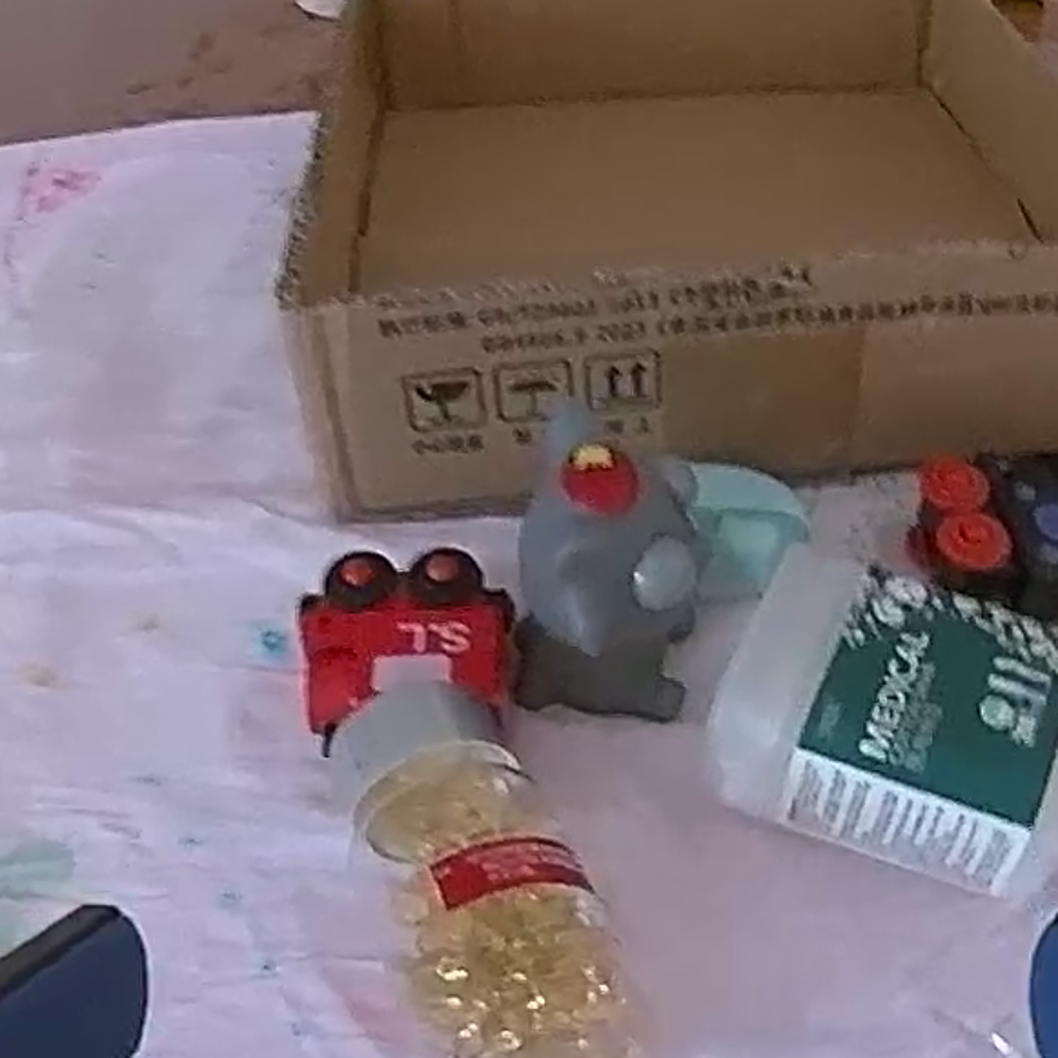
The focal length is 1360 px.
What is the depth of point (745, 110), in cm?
54.0
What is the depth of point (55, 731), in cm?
33.6
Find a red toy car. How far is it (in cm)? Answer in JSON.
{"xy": [428, 612], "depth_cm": 32.8}
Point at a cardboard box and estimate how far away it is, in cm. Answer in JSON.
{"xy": [793, 217], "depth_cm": 47.1}
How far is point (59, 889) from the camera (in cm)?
30.4
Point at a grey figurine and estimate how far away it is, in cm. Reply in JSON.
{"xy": [610, 554], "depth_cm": 29.4}
